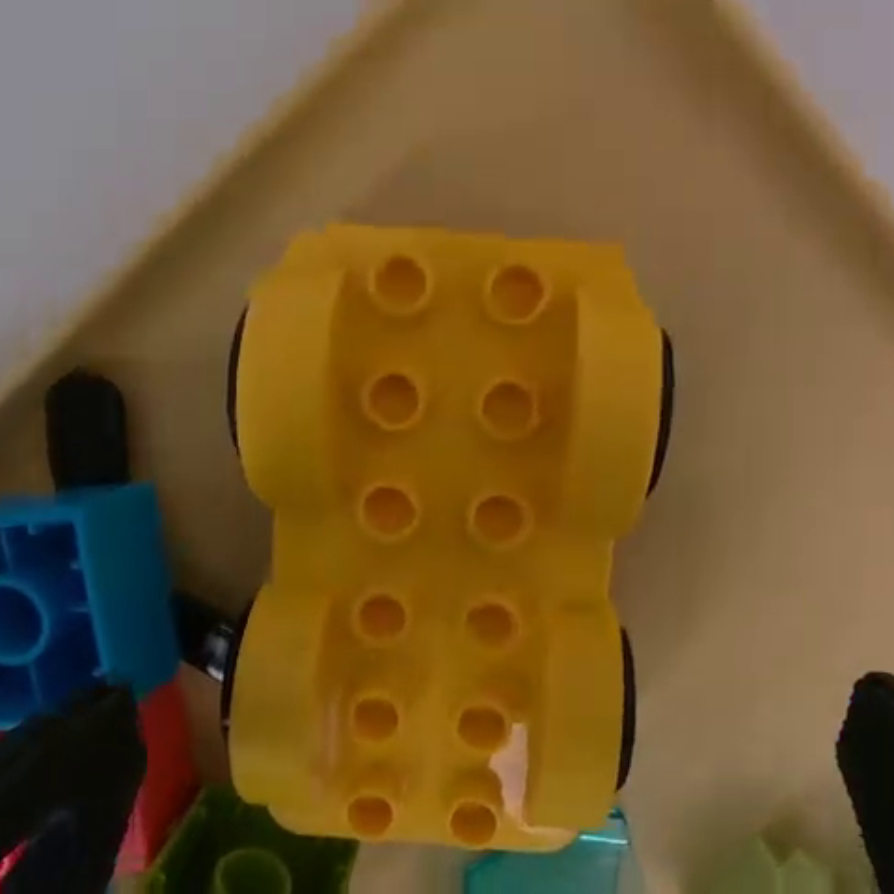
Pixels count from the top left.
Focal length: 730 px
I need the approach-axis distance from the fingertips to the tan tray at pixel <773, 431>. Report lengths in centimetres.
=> The tan tray at pixel <773, 431> is 4.5 cm ahead.
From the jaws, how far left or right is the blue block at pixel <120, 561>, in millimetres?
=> Approximately 57 mm to the left.
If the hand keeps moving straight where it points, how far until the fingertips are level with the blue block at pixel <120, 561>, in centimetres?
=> 2.2 cm.
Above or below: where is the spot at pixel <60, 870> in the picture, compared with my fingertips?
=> The spot at pixel <60, 870> appears below the fingertips in the picture.
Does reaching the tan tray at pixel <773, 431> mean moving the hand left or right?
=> Right for the tan tray at pixel <773, 431>.
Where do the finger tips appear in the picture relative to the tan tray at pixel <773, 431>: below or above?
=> The finger tips appear below the tan tray at pixel <773, 431> in the picture.
